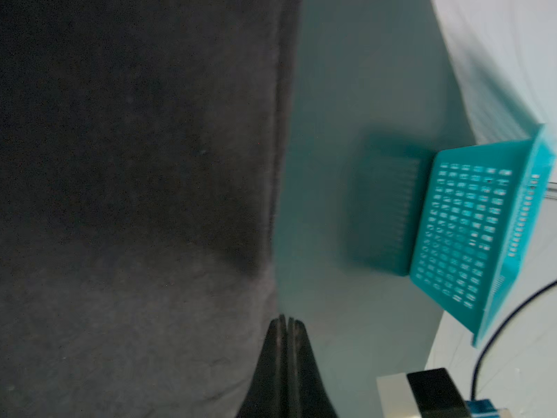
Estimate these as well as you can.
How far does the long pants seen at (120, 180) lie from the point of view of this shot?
about 0.096 m

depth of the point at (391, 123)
about 0.234 m

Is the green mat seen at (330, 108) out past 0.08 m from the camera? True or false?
true

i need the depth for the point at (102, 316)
about 0.105 m

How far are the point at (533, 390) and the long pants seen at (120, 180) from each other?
about 0.840 m

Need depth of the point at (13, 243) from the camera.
about 0.086 m

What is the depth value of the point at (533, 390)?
about 0.494 m

